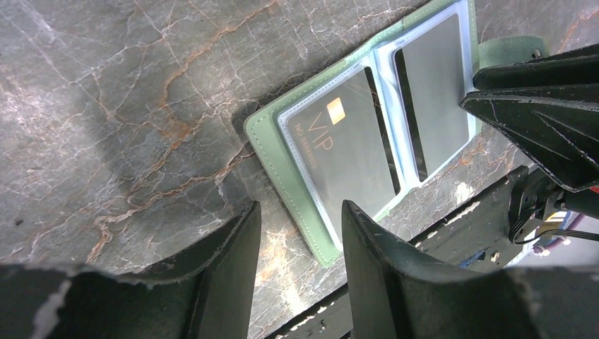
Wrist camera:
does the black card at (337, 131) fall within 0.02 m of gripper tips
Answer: nope
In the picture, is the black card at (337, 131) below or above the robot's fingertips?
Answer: above
